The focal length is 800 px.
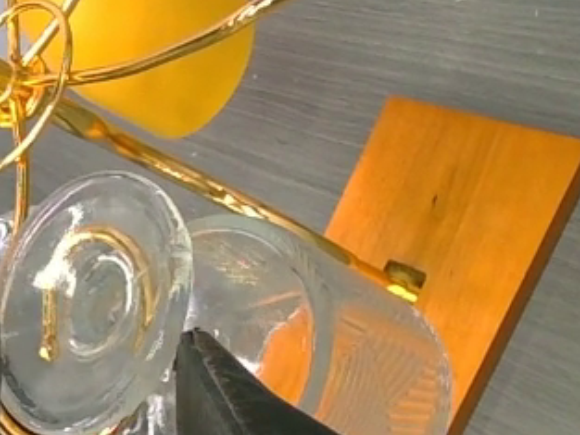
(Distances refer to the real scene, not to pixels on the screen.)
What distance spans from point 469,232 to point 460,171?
0.119 ft

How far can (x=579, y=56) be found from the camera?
0.49 meters

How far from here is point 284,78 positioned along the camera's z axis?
0.60 m

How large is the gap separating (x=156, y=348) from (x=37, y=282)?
32 millimetres

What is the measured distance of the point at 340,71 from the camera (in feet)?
1.88

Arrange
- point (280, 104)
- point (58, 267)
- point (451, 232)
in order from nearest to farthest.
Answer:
point (58, 267), point (451, 232), point (280, 104)

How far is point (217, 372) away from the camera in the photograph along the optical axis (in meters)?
0.12

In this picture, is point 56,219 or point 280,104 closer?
point 56,219

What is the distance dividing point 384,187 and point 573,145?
0.10 meters

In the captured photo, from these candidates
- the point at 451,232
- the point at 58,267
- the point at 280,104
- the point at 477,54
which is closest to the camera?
the point at 58,267

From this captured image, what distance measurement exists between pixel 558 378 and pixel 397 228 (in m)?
0.12

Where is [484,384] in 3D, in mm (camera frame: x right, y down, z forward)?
(100, 90, 459)

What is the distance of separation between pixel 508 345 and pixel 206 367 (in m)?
0.37

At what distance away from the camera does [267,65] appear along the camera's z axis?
0.61 m

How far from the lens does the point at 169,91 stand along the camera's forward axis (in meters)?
0.37

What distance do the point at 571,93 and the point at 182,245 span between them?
0.37m

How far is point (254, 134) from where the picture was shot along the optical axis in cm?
59.5

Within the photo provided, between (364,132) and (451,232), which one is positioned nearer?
(451,232)

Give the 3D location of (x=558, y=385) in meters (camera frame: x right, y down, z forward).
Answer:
(0.133, 0.087, 0.446)

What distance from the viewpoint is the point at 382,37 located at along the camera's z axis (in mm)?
562

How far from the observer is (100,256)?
0.546ft

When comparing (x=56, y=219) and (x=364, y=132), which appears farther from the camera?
(x=364, y=132)

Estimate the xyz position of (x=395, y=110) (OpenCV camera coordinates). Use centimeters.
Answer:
(6.0, -6.5, 51.8)
